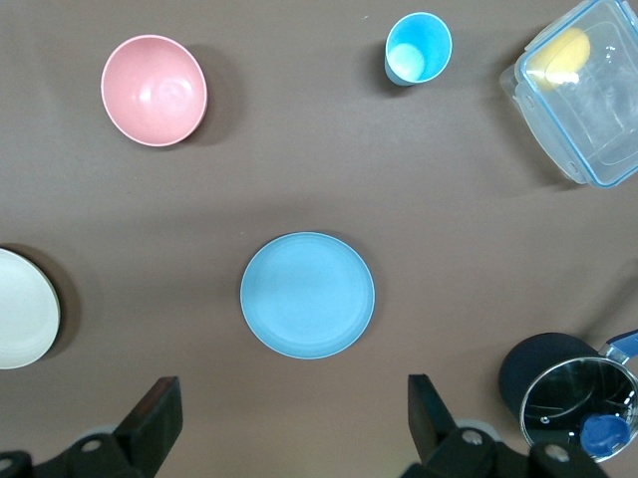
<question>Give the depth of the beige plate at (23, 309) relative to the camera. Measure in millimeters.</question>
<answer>~589 mm</answer>
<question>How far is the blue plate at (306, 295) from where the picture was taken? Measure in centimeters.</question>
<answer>~59.3 cm</answer>
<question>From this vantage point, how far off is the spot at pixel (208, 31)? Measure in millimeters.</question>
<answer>~525 mm</answer>
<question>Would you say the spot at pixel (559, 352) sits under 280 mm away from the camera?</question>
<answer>no</answer>
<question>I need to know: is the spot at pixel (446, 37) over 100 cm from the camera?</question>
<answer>no</answer>
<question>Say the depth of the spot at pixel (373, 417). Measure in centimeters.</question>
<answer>~63.5 cm</answer>
